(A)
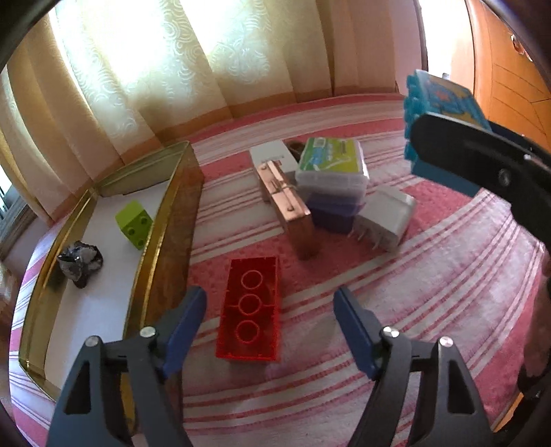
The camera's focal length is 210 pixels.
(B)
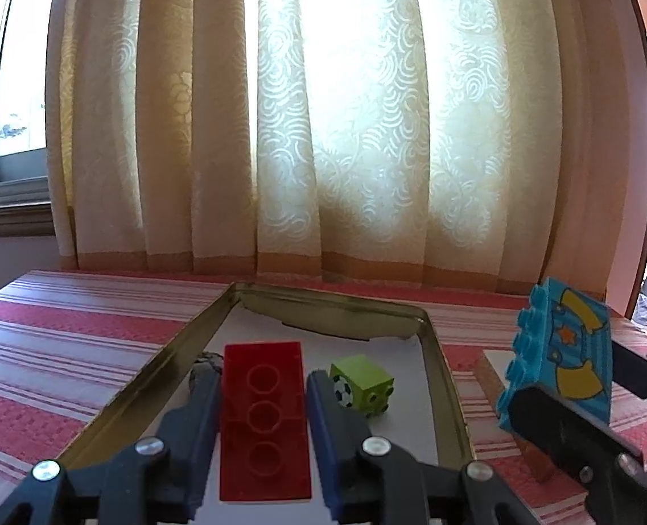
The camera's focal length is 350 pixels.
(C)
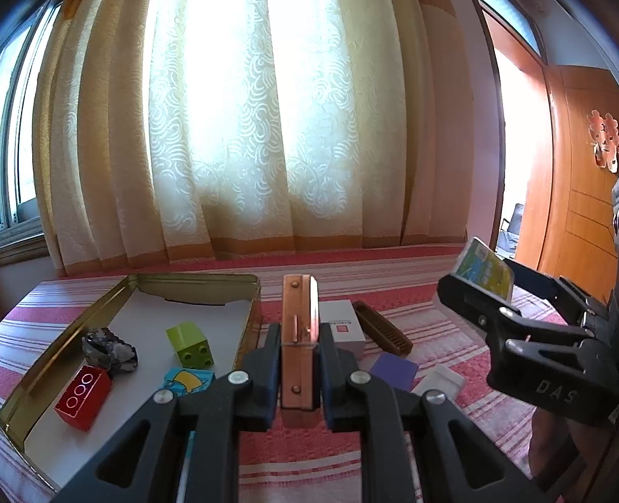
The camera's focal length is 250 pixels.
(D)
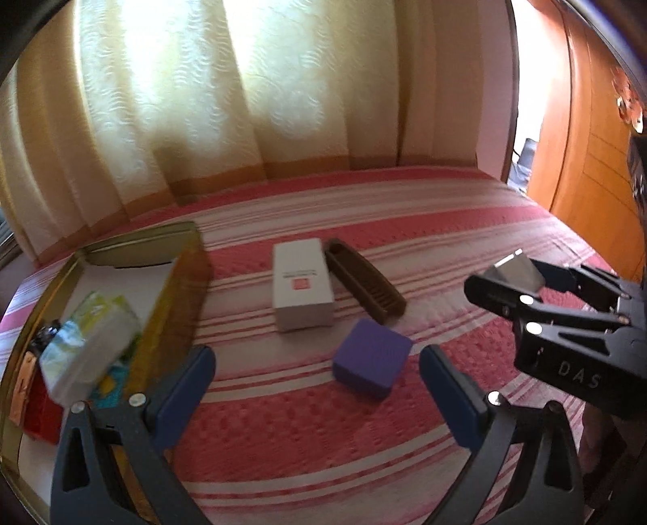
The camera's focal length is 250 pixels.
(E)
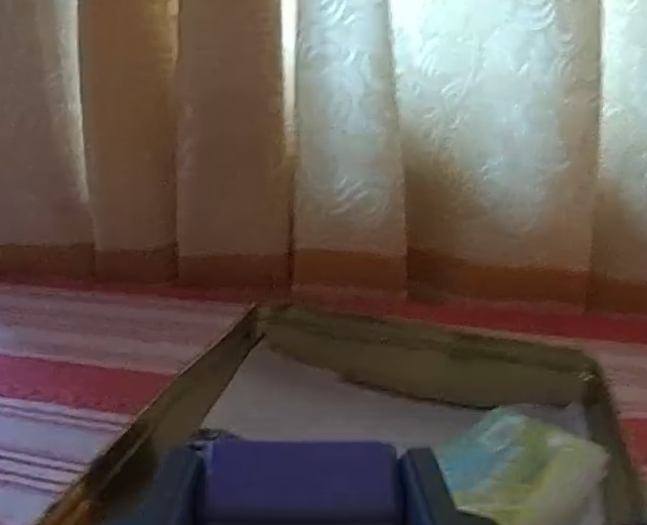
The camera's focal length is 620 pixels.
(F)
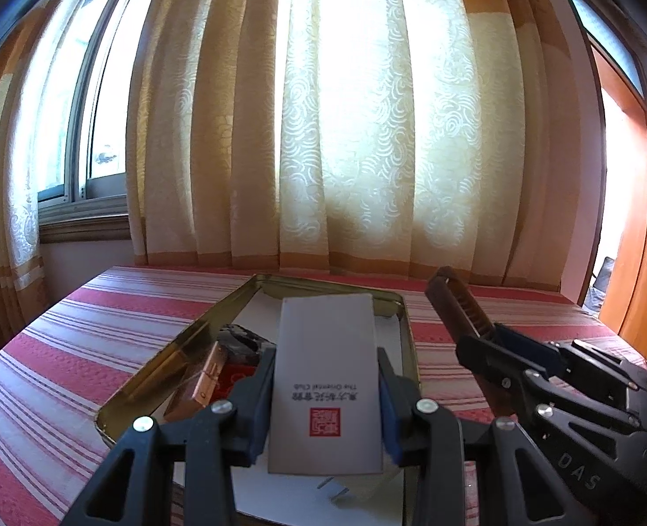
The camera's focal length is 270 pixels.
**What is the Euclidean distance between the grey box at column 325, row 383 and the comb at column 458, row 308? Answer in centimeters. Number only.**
9.2

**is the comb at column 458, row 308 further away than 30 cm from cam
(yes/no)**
no

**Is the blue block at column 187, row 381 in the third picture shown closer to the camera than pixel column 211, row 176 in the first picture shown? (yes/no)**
yes

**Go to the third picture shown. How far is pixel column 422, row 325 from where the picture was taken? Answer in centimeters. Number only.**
27.7

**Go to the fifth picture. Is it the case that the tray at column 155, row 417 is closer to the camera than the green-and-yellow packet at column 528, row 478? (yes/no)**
no

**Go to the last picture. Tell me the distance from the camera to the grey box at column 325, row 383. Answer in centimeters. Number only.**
9.2

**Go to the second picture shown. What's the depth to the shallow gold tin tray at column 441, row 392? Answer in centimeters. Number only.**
23.2

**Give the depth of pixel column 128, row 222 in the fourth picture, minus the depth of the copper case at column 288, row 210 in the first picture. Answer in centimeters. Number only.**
21.1

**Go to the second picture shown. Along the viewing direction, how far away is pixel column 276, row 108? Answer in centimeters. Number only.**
40.3

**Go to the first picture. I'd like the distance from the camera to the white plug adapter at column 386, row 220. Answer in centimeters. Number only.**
13.1

